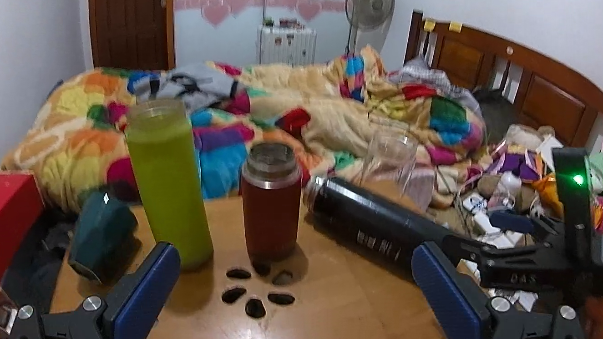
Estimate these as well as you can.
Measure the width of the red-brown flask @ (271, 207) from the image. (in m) 0.057 meters
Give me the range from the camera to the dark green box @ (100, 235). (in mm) 240 millimeters
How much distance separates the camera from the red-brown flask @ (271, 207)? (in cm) 26.8 centimeters
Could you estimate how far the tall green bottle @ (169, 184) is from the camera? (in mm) 226 millimeters
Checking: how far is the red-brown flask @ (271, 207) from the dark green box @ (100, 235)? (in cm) 19.1 centimeters
